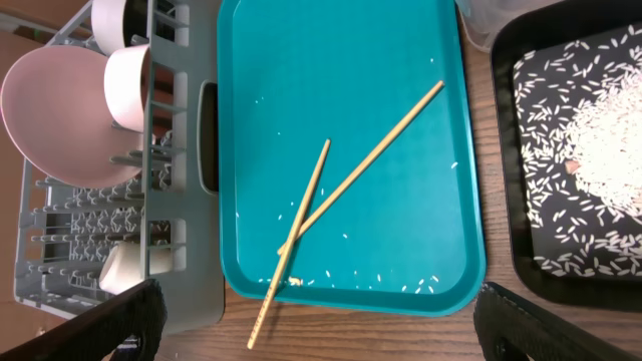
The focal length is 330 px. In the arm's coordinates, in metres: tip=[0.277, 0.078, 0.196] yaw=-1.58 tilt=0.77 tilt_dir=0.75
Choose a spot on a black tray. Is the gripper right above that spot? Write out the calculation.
Black tray: pixel (574, 19)
Going straight down, the gripper lands at: (458, 244)
Gap right in the picture ≈ 0.082 m
Gap up in the picture ≈ 0.152 m
Picture right, in the arm's axes = (cos(yaw), sin(yaw)) = (cos(-1.58), sin(-1.58)) = (-0.009, -1.000)
Picture up, in the arm's axes = (-sin(yaw), cos(yaw)) = (1.000, -0.009)
Move = gap right × picture right + gap up × picture up = 0.082 × (-0.009, -1.000) + 0.152 × (1.000, -0.009) = (0.151, -0.083) m
Goal = tip + move = (0.277, 0.078) + (0.151, -0.083) = (0.428, -0.005) m
Length of the move = √(0.151² + (-0.083)²) = 0.172 m
Lined up (within 0.02 m)? 0.172 ≥ 0.02, so no
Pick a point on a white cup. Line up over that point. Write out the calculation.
White cup: pixel (121, 277)
Going straight down, the gripper lands at: (458, 244)
Gap right in the picture ≈ -0.335 m
Gap up in the picture ≈ -0.047 m
Picture right, in the arm's axes = (cos(yaw), sin(yaw)) = (cos(-1.58), sin(-1.58)) = (-0.009, -1.000)
Picture up, in the arm's axes = (-sin(yaw), cos(yaw)) = (1.000, -0.009)
Move = gap right × picture right + gap up × picture up = -0.335 × (-0.009, -1.000) + (-0.047) × (1.000, -0.009) = (-0.044, 0.335) m
Goal = tip + move = (0.277, 0.078) + (-0.044, 0.335) = (0.233, 0.413) m
Length of the move = √((-0.044)² + 0.335²) = 0.338 m
Lined up to begin with (within 0.02 m)? 0.338 ≥ 0.02, so no
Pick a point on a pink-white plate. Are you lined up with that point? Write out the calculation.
Pink-white plate: pixel (56, 115)
Going straight down, the gripper lands at: (458, 244)
Gap right in the picture ≈ -0.415 m
Gap up in the picture ≈ 0.139 m
Picture right, in the arm's axes = (cos(yaw), sin(yaw)) = (cos(-1.58), sin(-1.58)) = (-0.009, -1.000)
Picture up, in the arm's axes = (-sin(yaw), cos(yaw)) = (1.000, -0.009)
Move = gap right × picture right + gap up × picture up = -0.415 × (-0.009, -1.000) + 0.139 × (1.000, -0.009) = (0.143, 0.414) m
Goal = tip + move = (0.277, 0.078) + (0.143, 0.414) = (0.420, 0.492) m
Length of the move = √(0.143² + 0.414²) = 0.438 m
Lined up (within 0.02 m)? 0.438 ≥ 0.02, so no
